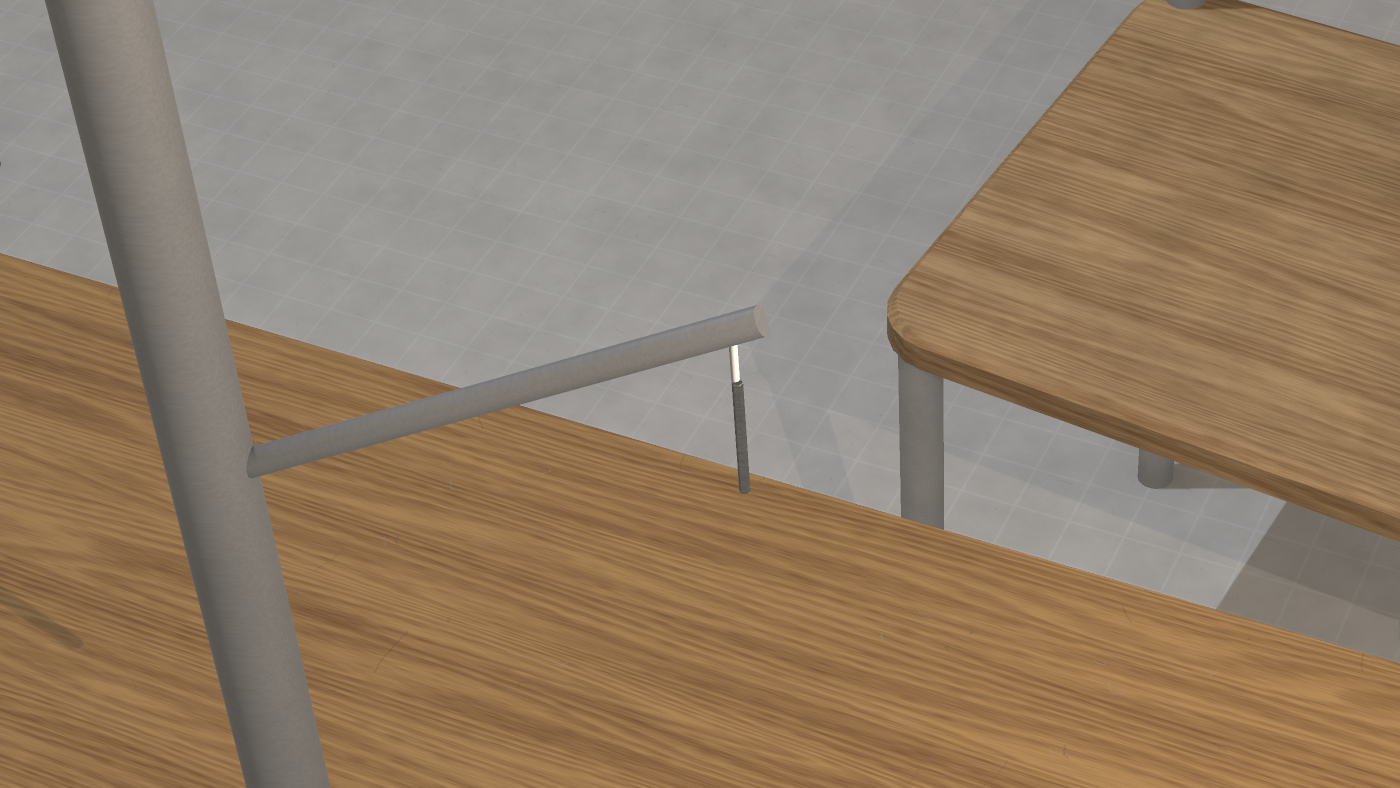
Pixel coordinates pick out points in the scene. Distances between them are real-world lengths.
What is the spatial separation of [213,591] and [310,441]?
6.5cm

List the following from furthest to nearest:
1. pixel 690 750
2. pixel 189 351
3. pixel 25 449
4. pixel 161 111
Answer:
pixel 25 449 → pixel 690 750 → pixel 189 351 → pixel 161 111

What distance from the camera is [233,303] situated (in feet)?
8.307

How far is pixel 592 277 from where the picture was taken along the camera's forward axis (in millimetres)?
2529

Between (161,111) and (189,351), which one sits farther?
(189,351)

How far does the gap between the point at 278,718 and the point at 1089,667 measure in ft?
1.255

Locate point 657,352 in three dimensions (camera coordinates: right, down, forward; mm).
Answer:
(-11, -11, 764)

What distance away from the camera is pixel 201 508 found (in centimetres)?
81.9

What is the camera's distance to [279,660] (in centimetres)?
86.8

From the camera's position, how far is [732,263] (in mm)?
2532

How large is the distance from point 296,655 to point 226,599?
4.0 cm

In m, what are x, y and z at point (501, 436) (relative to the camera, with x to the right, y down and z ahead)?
(-0.087, 0.019, 1.259)

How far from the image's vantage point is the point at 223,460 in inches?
31.86

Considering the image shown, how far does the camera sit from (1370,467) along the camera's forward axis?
1644mm

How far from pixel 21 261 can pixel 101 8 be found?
27.10 inches

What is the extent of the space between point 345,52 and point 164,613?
65.77 inches

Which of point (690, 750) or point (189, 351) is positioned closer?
point (189, 351)

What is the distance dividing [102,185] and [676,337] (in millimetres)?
154

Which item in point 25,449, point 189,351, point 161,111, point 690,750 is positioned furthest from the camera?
point 25,449

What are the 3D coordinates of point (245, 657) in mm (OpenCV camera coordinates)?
(-136, 79, 861)

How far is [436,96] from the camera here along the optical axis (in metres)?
2.741

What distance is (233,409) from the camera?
0.803m
